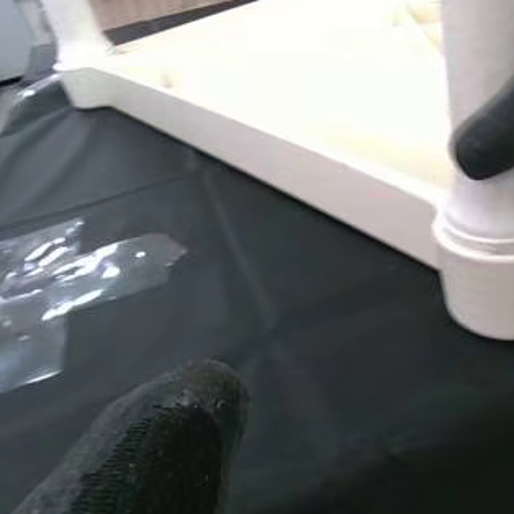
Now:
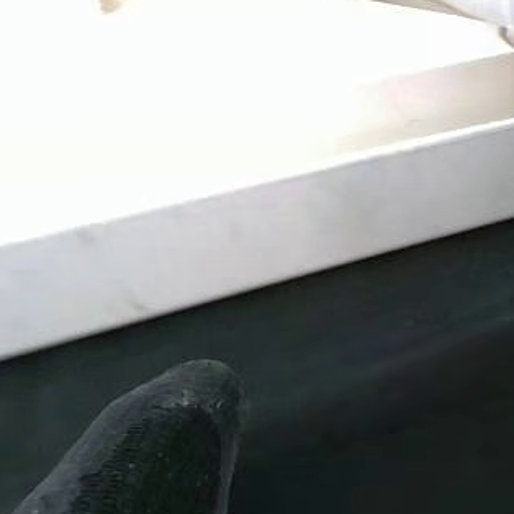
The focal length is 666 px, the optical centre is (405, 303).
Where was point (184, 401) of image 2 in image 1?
on the gripper
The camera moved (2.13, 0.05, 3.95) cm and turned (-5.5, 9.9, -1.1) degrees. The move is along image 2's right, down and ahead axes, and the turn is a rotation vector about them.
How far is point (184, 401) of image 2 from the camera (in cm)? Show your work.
Same point in image 1: it moves with the camera, so can't triangulate
Depth ≈ 8.2 cm
